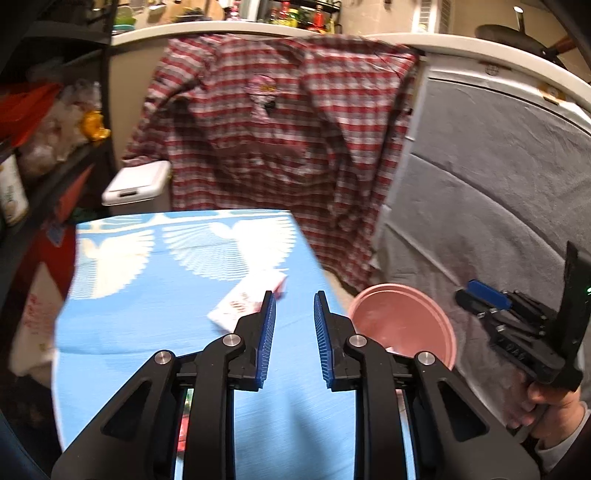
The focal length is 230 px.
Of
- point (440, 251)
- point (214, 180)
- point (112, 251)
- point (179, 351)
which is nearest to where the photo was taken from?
point (179, 351)

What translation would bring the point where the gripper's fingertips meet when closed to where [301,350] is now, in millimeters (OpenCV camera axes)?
(8, 112, 149)

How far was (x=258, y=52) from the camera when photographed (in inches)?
18.98

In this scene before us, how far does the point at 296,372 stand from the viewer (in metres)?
0.254

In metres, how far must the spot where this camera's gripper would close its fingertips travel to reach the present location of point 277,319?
0.203

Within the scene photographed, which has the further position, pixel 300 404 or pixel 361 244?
pixel 361 244

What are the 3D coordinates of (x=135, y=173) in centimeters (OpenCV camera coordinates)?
(-50.5, -21.3, 56.5)

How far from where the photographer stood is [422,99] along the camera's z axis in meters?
0.387

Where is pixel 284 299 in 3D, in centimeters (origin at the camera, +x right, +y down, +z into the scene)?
(-1.8, 9.2, 34.7)

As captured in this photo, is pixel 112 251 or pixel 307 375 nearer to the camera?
pixel 307 375

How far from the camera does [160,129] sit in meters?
0.574

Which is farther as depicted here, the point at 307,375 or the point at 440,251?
the point at 440,251

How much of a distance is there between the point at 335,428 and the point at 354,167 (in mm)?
546

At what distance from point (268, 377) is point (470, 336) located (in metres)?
0.406

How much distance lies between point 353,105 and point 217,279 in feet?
1.604

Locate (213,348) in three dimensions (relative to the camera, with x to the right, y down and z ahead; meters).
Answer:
(-0.030, 0.039, 0.071)

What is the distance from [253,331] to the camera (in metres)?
0.085

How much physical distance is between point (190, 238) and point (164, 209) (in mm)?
336

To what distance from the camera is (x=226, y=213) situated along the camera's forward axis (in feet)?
1.569

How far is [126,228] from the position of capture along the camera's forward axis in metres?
0.374

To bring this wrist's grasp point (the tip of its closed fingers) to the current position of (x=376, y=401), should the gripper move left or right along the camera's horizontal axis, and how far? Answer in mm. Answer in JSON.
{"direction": "right", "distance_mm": 23}

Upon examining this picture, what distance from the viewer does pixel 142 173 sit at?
568mm

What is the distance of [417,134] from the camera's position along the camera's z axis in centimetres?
42.7

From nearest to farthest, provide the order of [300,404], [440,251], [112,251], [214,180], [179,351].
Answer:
1. [300,404]
2. [179,351]
3. [112,251]
4. [440,251]
5. [214,180]

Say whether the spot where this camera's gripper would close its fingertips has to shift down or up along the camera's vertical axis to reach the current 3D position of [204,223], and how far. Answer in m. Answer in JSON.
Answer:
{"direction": "up", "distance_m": 0.069}

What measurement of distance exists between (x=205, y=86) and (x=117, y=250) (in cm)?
53.8

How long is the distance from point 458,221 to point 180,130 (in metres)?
0.812
